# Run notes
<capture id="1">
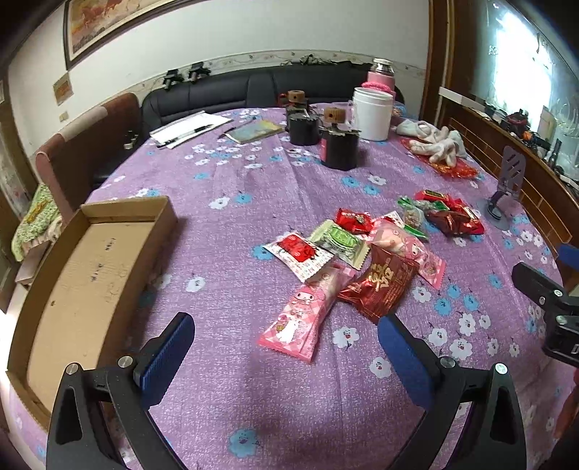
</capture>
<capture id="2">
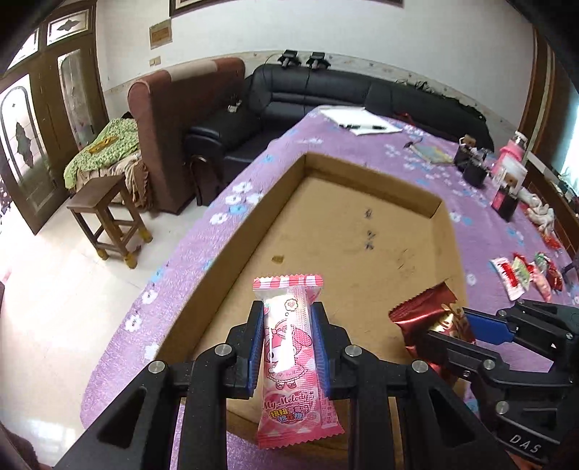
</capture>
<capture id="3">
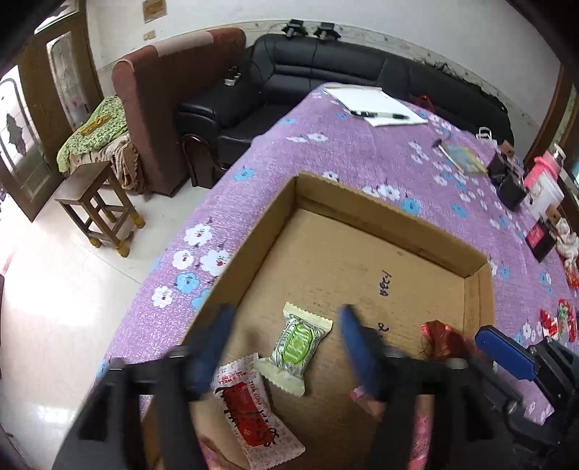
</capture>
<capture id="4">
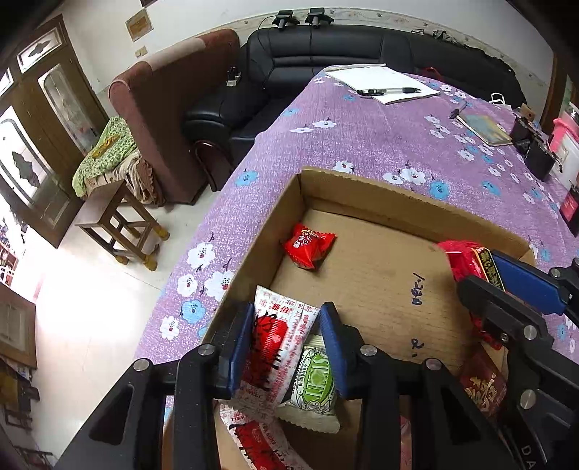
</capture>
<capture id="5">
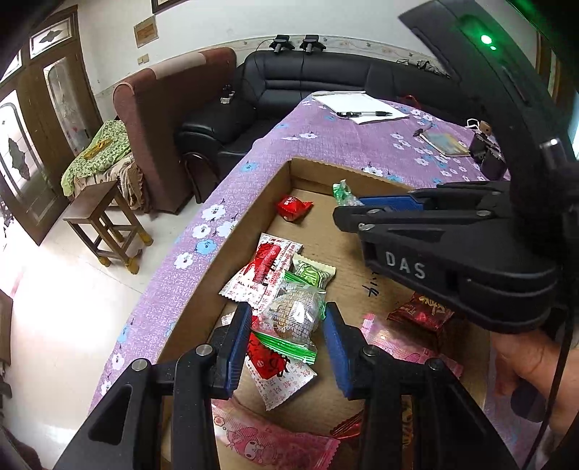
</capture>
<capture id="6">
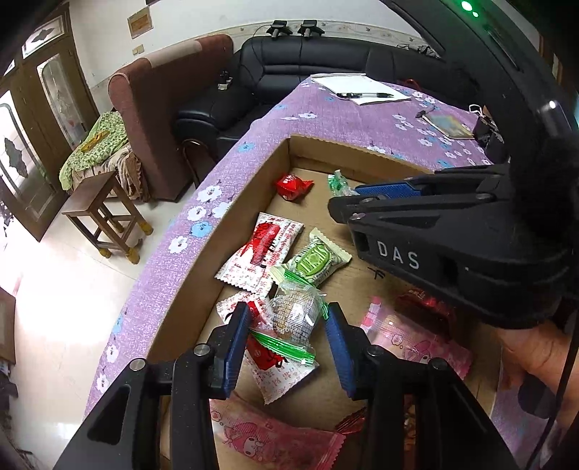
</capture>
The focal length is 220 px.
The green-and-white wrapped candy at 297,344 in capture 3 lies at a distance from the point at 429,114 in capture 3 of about 58.6 centimeters.
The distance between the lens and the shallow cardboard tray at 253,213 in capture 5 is 18.1 centimeters.
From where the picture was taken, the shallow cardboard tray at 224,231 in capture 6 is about 14.8 centimeters away.
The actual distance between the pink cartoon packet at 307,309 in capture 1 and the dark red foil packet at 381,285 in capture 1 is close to 6.5 centimeters.
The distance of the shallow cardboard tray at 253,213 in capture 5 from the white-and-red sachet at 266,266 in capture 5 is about 4.8 centimeters.
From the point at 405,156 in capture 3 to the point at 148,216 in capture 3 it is 134.3 centimeters.
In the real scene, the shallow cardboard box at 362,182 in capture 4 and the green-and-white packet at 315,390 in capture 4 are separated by 12.6 centimeters, point to point.
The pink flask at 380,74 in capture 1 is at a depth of 36.0 centimeters.
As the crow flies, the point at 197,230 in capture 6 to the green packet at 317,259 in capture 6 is 10.4 centimeters.
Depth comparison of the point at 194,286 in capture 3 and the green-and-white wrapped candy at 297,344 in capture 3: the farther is the point at 194,286 in capture 3.
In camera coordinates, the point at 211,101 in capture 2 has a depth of 112.8 centimeters.
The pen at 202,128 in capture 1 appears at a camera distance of 47.7 centimeters.
